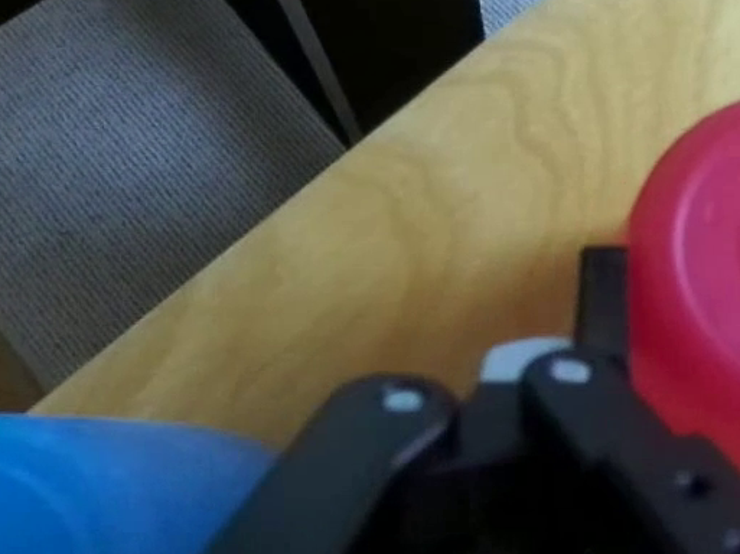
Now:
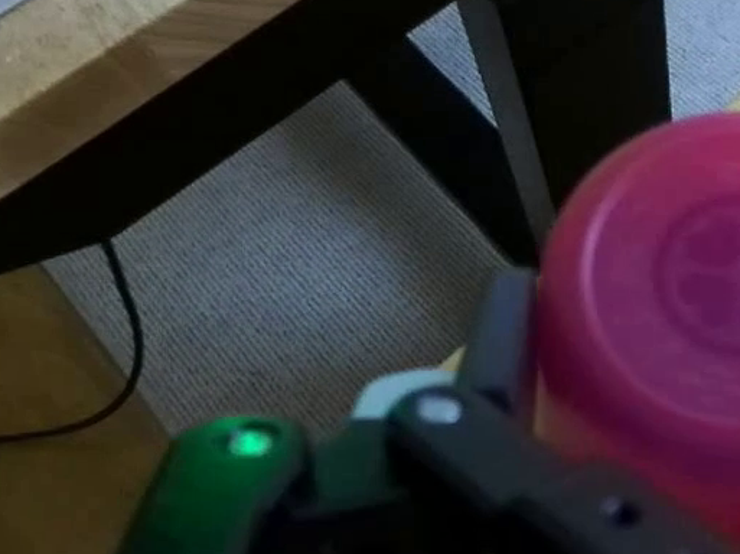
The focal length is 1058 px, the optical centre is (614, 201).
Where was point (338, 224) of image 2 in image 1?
[157, 79]
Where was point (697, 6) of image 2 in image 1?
out of view
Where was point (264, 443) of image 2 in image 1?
on the gripper
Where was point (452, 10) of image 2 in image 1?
out of view
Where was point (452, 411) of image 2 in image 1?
on the gripper
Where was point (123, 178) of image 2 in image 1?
out of view
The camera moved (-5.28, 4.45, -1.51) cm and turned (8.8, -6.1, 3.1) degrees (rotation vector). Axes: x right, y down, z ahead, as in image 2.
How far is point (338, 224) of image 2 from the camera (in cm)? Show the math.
Same point in image 1: (157, 79)
Lens distortion: small
Without the rotation = (157, 79) rotated by (-8.8, 6.1, -3.1) degrees = (286, 265)
Parallax in x = 286 − 338 = -52 px
Pixels from centre = 286 − 614 = -328 px
Depth = (focal length × move right − pixels from centre × move ahead) ÷ parallax = (1058 × (-5.28) − (-328) × (-1.51)) ÷ (-52) = (-5586.24 − 495.28) ÷ (-52) = -6081.52 ÷ (-52) = 117.0 cm
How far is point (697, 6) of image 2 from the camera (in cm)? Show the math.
Same point in image 1: out of view, so can't triangulate
Depth by eye ≈ 127.4 cm
